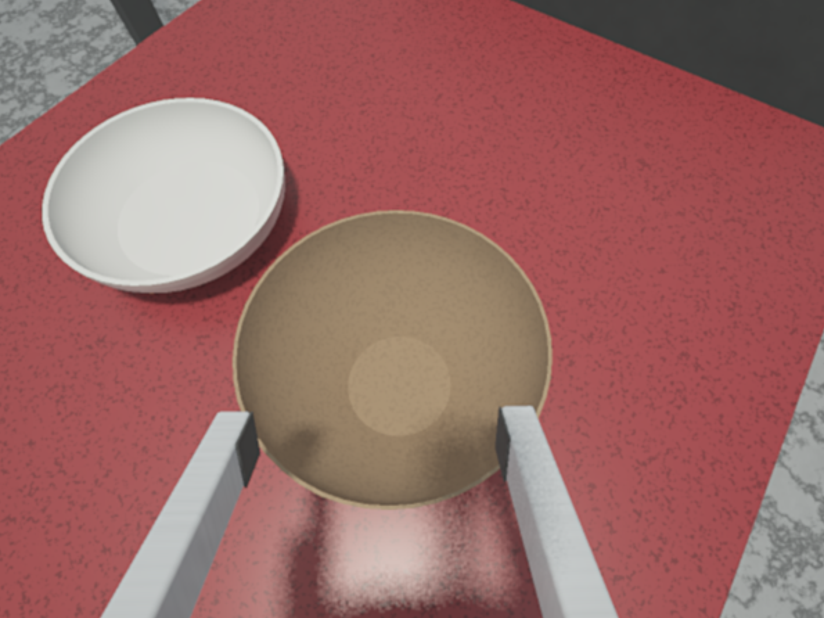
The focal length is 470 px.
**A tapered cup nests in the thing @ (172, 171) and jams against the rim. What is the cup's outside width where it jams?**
14cm

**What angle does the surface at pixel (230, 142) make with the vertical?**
44°

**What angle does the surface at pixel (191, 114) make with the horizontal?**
76°

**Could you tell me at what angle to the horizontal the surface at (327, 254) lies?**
74°

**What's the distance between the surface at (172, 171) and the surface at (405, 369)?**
22cm

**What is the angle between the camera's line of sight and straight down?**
26°

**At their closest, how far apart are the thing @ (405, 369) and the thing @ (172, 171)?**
5cm

